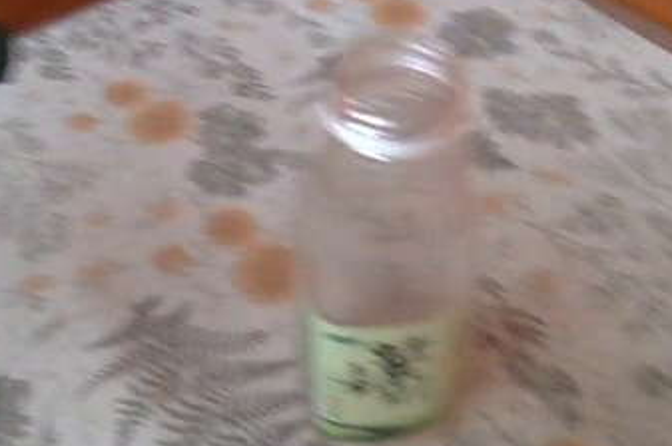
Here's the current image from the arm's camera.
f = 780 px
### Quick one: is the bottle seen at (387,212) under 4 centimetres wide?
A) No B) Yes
A

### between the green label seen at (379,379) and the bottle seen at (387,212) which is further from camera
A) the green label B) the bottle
A

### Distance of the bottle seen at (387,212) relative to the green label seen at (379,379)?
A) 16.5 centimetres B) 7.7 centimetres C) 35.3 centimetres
B

